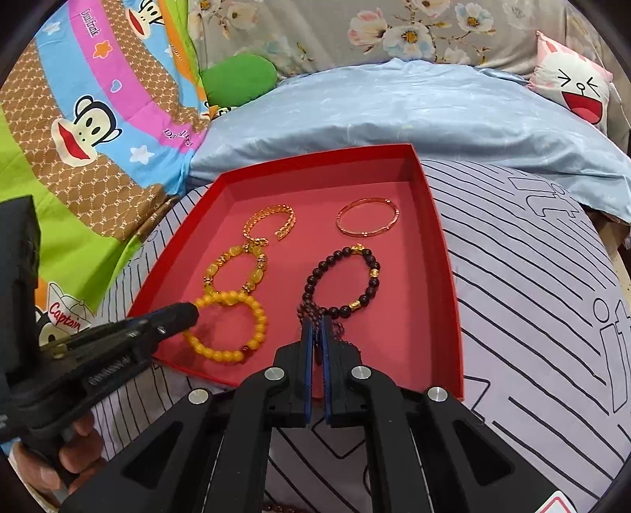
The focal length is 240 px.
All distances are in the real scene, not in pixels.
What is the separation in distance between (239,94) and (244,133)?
56.5 centimetres

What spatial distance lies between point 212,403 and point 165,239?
0.341m

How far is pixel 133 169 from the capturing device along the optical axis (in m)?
0.390

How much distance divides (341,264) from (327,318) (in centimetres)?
8.7

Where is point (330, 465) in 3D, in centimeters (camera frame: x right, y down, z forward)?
(0.8, 11.7, 10.8)

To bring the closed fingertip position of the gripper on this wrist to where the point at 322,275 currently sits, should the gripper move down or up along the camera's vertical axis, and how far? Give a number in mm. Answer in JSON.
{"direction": "up", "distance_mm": 29}

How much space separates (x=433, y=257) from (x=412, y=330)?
5.4 cm

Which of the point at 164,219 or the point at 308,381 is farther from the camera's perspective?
the point at 164,219

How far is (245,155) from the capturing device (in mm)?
413

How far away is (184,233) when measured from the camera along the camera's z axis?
233 mm

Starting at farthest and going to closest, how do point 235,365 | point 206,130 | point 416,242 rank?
point 206,130 → point 416,242 → point 235,365

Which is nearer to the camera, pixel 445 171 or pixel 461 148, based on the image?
pixel 445 171

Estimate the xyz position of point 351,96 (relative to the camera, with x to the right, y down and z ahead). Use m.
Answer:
(0.083, -0.398, 0.472)

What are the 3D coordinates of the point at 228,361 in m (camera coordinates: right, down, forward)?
(-0.065, 0.070, 0.162)

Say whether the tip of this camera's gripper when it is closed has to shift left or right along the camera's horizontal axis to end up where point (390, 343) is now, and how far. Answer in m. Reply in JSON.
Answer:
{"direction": "right", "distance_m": 0.047}

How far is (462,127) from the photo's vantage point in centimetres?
28.6

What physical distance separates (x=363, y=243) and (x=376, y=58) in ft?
3.464

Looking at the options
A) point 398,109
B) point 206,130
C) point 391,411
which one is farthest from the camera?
point 206,130

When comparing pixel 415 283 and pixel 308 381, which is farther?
pixel 415 283

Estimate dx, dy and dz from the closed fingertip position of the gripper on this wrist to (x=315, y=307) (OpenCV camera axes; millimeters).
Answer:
(-2, -6, 48)

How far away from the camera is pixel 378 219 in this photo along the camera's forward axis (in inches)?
8.96

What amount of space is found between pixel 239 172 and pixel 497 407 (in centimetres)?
34.4

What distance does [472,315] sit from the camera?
143mm

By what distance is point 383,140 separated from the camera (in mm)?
337

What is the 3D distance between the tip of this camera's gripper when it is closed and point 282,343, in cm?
5.0

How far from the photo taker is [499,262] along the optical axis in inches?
6.29

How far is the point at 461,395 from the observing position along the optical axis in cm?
7.7
